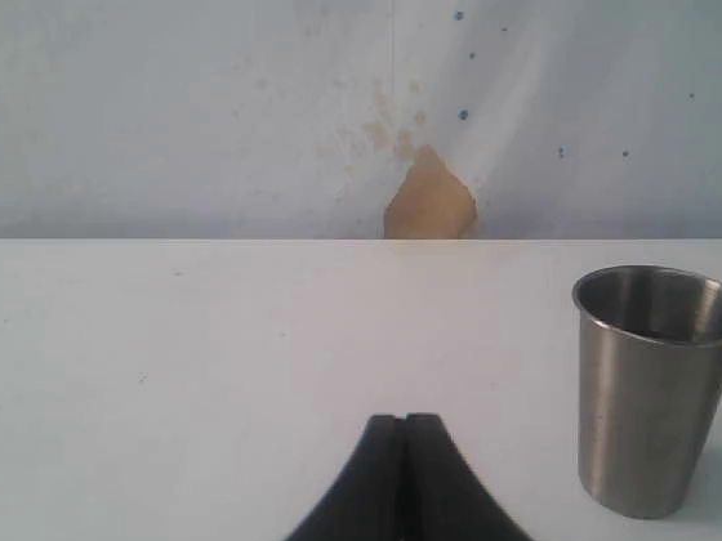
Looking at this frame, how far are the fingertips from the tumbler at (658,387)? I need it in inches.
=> Roughly 9.0 inches.
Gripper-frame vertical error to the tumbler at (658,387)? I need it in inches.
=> 3.3 inches down.
